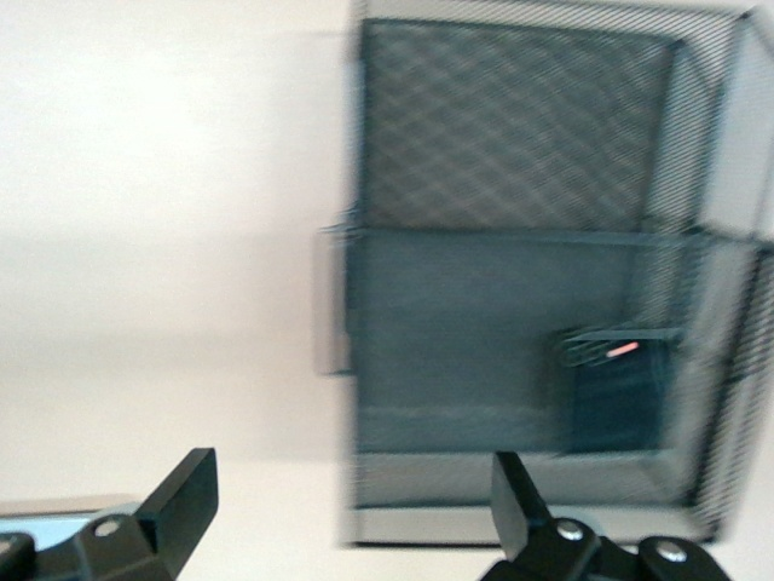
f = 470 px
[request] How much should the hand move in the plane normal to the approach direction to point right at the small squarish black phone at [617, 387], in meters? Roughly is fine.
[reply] Right by 0.22 meters; down by 0.06 meters
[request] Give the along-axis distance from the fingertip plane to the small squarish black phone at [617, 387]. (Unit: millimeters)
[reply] ~253 millimeters
